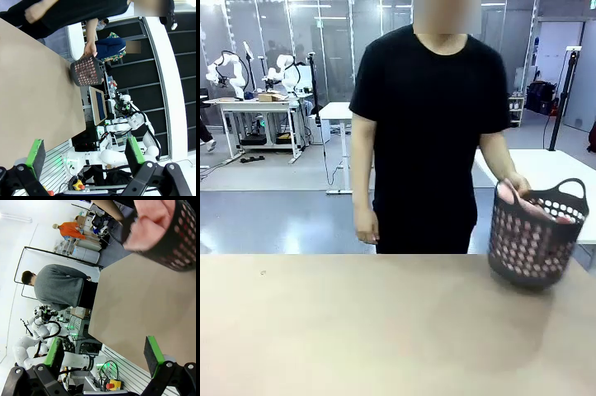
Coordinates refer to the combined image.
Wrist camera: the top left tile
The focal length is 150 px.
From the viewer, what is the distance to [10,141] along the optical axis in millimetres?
440

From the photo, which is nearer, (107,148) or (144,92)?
(107,148)

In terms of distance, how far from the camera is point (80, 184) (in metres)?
1.090

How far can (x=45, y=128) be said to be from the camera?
0.688m

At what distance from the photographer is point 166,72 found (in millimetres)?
4445

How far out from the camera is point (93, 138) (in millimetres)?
2209

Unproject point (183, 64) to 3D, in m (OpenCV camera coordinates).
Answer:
(2.874, -1.129, 4.286)

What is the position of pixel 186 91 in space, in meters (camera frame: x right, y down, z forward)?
(2.908, -0.228, 4.279)

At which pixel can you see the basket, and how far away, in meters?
(86, 72), 1.045 meters

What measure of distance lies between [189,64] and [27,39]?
5041mm

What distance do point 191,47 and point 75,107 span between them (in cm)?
494.0

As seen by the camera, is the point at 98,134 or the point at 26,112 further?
the point at 98,134

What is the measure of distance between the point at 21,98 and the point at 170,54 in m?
4.931

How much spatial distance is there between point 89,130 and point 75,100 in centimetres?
116.7

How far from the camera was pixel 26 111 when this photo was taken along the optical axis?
1.868ft

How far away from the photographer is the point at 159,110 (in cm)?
474.8

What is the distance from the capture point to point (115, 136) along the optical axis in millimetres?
3347
